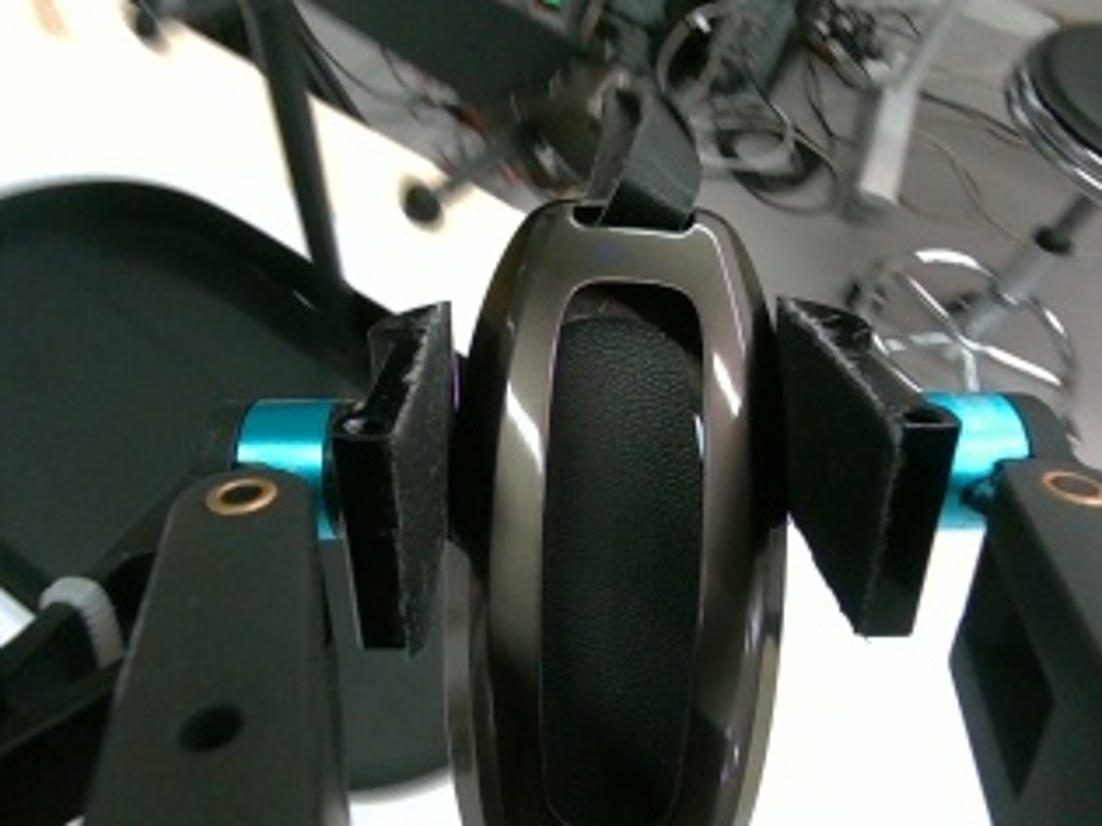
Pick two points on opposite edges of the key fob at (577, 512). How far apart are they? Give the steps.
True size ≈ 4.3 cm
Opposite edges: (456, 512), (781, 512)
Size in pixels = 781 − 456 = 325 px
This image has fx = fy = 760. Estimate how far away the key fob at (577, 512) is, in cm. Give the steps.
Depth = focal length × true size ÷ size in pixels = 760 × 4.3 ÷ 325 = 10.1 cm
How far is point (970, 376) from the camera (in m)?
1.12
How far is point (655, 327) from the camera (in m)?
0.10
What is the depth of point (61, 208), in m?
0.32
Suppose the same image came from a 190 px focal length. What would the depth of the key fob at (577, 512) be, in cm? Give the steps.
Depth = focal length × true size ÷ size in pixels = 190 × 4.3 ÷ 325 = 2.5 cm
